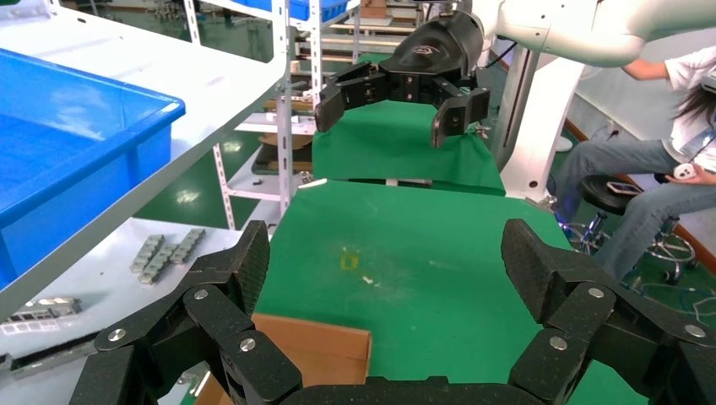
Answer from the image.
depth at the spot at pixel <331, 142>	4.5 ft
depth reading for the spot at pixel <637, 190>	5.6 ft
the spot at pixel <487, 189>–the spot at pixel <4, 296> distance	4.3 ft
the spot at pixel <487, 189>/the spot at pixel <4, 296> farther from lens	the spot at pixel <487, 189>
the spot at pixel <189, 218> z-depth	6.9 ft
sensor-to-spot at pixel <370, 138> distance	4.4 ft
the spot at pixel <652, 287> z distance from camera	6.2 ft
